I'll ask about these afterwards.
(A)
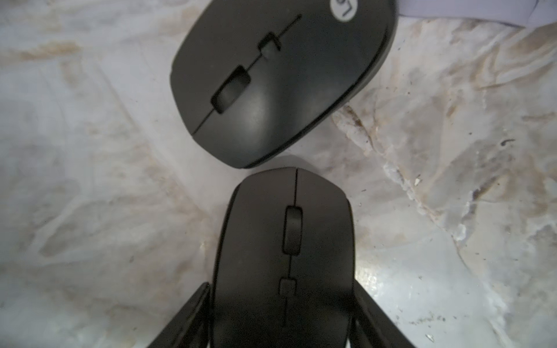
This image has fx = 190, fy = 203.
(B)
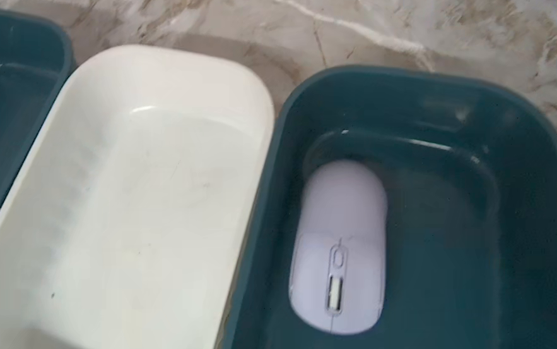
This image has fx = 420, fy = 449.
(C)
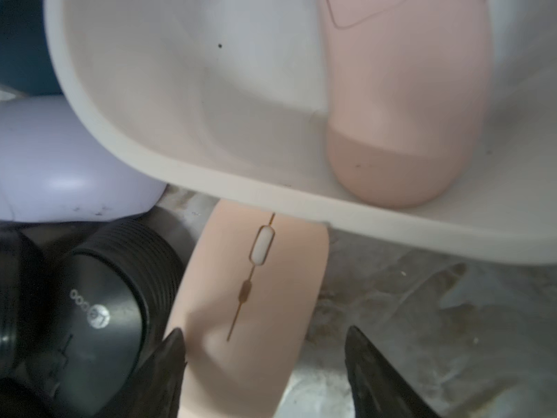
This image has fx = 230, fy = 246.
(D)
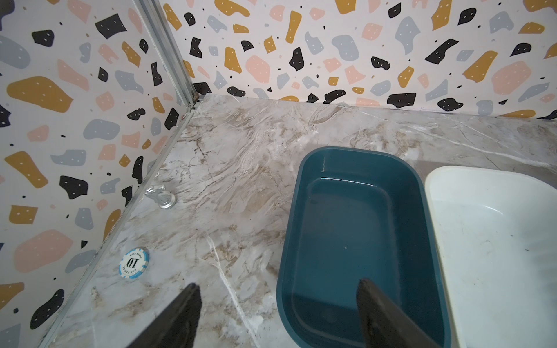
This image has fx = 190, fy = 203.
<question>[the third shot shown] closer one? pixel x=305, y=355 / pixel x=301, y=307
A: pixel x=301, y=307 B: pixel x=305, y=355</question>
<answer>A</answer>
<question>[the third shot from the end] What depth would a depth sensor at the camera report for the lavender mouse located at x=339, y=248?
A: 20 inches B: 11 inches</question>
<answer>B</answer>
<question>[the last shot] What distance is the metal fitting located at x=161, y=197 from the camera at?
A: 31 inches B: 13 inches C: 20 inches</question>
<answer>B</answer>
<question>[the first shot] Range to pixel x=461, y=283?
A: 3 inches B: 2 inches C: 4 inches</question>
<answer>C</answer>
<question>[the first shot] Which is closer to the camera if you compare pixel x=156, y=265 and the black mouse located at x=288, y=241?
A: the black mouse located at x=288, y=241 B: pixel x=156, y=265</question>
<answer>A</answer>
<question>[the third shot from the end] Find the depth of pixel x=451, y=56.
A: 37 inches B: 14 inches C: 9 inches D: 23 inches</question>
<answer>B</answer>
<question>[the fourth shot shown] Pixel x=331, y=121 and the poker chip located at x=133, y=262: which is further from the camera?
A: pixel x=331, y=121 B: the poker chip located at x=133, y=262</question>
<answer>A</answer>
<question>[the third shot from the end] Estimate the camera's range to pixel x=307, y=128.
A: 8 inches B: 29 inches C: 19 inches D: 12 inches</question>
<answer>D</answer>
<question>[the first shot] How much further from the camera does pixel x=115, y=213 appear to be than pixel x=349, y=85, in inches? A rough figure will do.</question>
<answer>1 inch.</answer>
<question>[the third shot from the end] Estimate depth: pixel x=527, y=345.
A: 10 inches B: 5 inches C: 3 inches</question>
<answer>A</answer>
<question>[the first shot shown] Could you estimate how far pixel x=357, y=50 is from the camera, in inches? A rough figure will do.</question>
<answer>3 inches.</answer>
